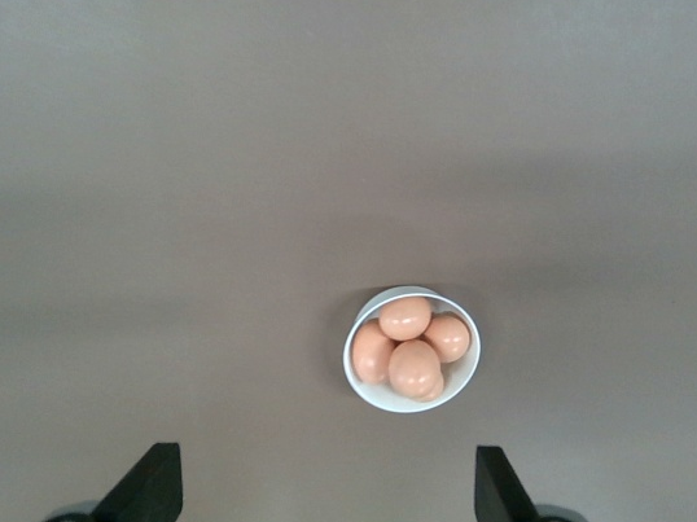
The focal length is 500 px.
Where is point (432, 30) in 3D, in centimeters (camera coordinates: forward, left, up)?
(38.6, -6.4, 17.7)

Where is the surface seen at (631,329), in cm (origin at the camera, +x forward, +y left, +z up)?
(48.8, -28.3, -6.9)

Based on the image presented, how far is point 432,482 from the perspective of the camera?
1.768 feet

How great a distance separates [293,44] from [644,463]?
0.569m

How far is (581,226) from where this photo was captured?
17.58 inches

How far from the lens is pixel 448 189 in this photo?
1.406 feet

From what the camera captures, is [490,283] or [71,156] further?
[490,283]

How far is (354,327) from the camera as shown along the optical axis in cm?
42.5

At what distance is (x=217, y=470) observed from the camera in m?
0.516

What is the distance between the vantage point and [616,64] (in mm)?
401

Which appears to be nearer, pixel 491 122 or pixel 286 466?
pixel 491 122

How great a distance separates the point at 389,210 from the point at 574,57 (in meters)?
0.192

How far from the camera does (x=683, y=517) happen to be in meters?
0.580

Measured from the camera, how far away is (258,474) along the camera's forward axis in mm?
520

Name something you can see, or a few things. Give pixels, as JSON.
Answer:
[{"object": "white bowl", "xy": [394, 403]}]

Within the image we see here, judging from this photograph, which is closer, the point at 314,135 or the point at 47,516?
the point at 314,135

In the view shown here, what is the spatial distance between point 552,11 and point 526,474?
461 mm

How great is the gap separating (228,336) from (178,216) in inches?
4.64
